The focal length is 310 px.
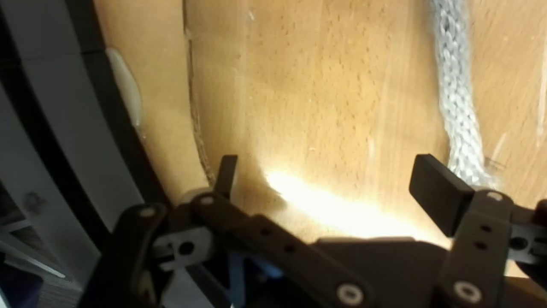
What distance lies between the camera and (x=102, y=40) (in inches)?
5.33

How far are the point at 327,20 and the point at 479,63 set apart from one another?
0.097 metres

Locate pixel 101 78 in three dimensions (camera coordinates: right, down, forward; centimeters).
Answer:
(-7.4, -3.3, 13.4)

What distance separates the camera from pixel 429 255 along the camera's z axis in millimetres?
89

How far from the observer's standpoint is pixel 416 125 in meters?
0.209

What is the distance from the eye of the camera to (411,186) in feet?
0.533

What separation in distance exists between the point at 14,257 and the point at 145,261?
6.442ft

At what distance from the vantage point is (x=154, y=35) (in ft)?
0.457

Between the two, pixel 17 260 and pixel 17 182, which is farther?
pixel 17 260

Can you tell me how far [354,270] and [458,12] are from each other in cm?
17.6

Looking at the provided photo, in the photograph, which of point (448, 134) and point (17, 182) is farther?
point (448, 134)

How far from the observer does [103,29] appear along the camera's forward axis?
0.138 m

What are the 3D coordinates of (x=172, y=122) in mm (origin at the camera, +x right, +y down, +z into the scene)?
(-50, -17, 155)

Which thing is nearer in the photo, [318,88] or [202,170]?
[202,170]

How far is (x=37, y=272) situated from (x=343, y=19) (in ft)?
6.585

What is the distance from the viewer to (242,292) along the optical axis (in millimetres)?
100

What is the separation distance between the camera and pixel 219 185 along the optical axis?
0.125 meters

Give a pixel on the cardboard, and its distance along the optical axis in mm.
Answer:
(149, 77), 146 mm
